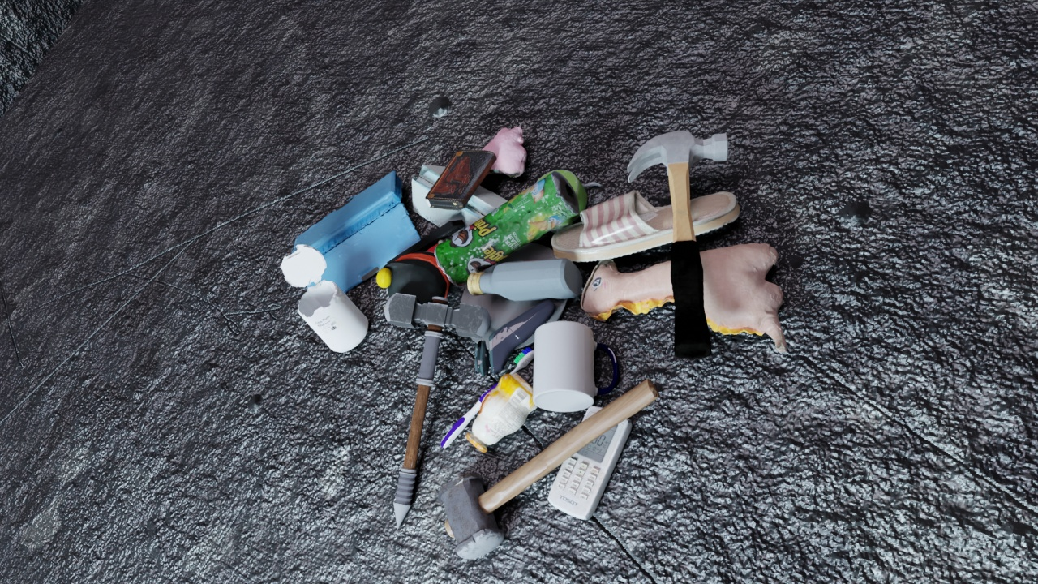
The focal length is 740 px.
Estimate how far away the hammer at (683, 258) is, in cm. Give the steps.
Opposite edges: (694, 136), (675, 355)
Actual size across the line of sight ≈ 27.3 cm
Apparent size = sqrt((694 - 675)^2 + (355 - 136)^2) = 220 px
Depth = focal length * actual size / apparent size = 740 * 27.3 / 220 = 91.8 cm
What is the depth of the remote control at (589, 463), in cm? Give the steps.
Opposite edges: (625, 419), (581, 519)
Actual size across the line of sight ≈ 13.6 cm
Apparent size = sqrt((625 - 581)^2 + (519 - 419)^2) = 109 px
Depth = focal length * actual size / apparent size = 740 * 13.6 / 109 = 92.3 cm
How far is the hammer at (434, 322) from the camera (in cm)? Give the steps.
Opposite edges: (390, 295), (399, 526)
Actual size across the line of sight ≈ 32.5 cm
Apparent size = sqrt((399 - 390)^2 + (526 - 295)^2) = 231 px
Depth = focal length * actual size / apparent size = 740 * 32.5 / 231 = 104.1 cm
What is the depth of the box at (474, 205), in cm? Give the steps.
Opposite edges: (420, 167), (498, 206)
Actual size across the line of sight ≈ 14.4 cm
Apparent size = sqrt((498 - 420)^2 + (206 - 167)^2) = 87 px
Depth = focal length * actual size / apparent size = 740 * 14.4 / 87 = 122.5 cm
